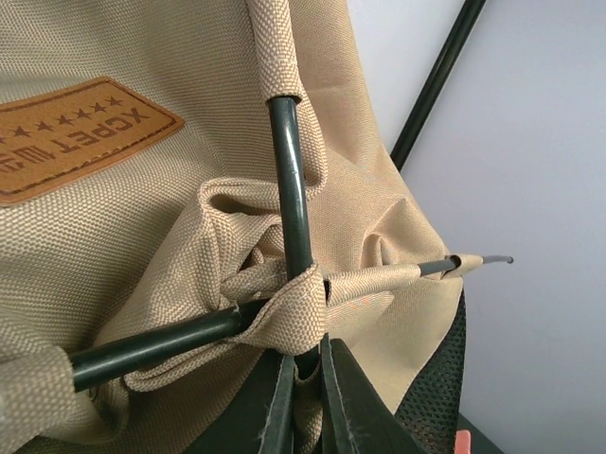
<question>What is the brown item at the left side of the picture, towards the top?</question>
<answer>It is a brown label patch with lettering and a row of stars on it.</answer>
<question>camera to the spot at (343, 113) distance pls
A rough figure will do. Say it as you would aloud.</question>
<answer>eighteen centimetres</answer>
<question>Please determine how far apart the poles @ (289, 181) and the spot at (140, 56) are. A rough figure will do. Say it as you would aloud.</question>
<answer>eight centimetres</answer>
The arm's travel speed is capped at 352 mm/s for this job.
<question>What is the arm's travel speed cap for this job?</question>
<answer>The arm's travel speed is capped at 352 mm/s.</answer>
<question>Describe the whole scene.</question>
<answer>Beige woven fabric hangs in folds around several dark poles, some of which run through sleeves in the cloth. A brown label with lettering is on the fabric at the left, and a plain pale grey surface is behind it on the right. Dark strips and black mesh can be seen near the bottom.</answer>
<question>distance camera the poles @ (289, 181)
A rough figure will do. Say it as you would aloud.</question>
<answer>eight centimetres</answer>
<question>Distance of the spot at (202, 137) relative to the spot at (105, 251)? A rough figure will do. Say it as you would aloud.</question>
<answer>five centimetres</answer>
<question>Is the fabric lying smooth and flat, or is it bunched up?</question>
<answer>Bunched up and creased</answer>
